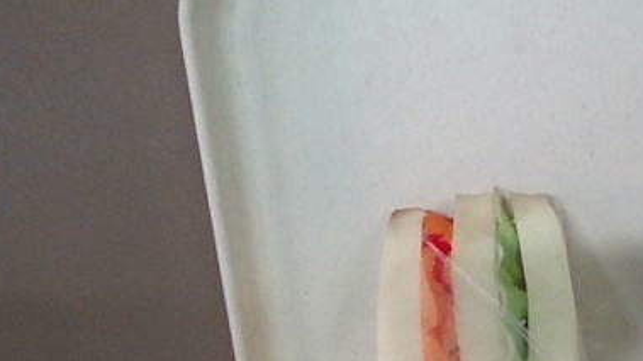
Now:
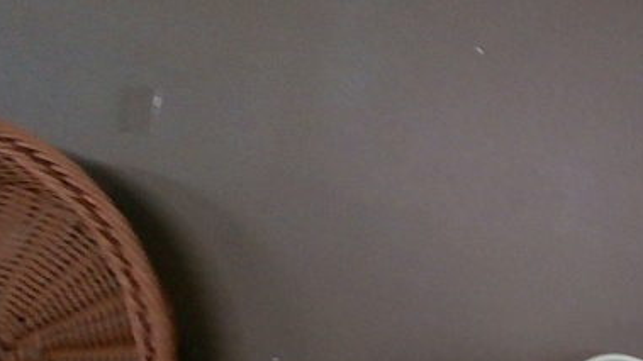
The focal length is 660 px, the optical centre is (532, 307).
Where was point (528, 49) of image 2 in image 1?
out of view
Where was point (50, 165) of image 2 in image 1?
out of view
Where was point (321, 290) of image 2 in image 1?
out of view
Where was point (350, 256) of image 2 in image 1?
out of view
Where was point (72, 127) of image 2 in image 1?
out of view
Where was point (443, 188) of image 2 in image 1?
out of view
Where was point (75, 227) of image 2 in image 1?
out of view
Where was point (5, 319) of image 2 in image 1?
out of view
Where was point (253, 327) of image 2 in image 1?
out of view
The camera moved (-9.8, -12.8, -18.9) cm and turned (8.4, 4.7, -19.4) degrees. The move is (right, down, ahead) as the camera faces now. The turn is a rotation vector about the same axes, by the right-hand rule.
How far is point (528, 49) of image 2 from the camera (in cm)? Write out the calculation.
Match in image 1: out of view, so can't triangulate
Depth ≈ 37.9 cm
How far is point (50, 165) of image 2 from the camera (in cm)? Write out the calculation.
Match in image 1: out of view, so can't triangulate
Depth ≈ 34.8 cm
